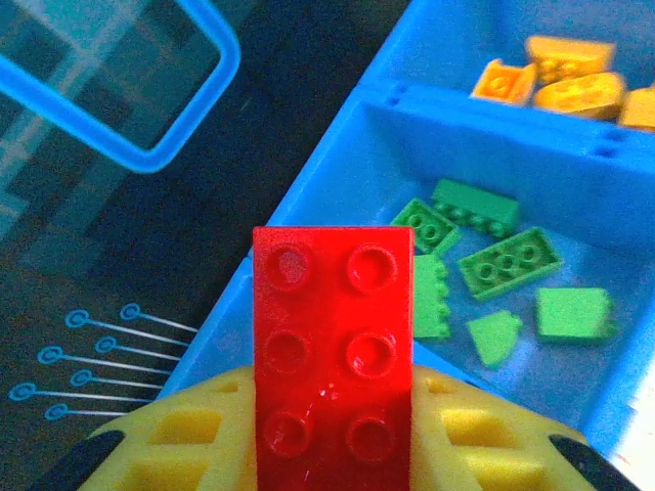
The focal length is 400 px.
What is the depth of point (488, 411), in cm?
6.9
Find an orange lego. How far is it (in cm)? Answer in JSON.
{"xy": [563, 58], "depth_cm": 31.9}
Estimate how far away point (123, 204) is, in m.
0.312
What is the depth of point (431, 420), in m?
0.068
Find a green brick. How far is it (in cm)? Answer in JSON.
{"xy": [524, 258], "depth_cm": 29.1}
